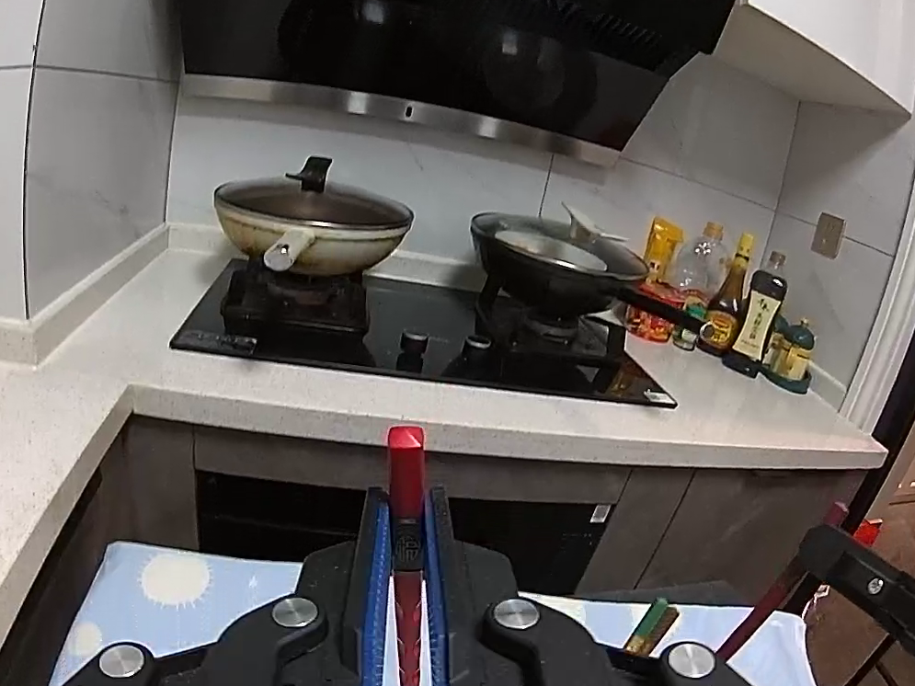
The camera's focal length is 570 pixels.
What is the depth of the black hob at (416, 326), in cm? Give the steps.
Actual size ≈ 71.3 cm
Edge pixels: (199, 301), (626, 351)
Apparent size = √((626 - 199)² + (351 - 301)²) = 430 px
Distance from the camera = focal length × actual size / apparent size = 570 × 71.3 / 430 = 94.5 cm
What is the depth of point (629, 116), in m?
0.981
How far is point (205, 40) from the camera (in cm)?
86.8
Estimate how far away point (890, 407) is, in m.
0.841
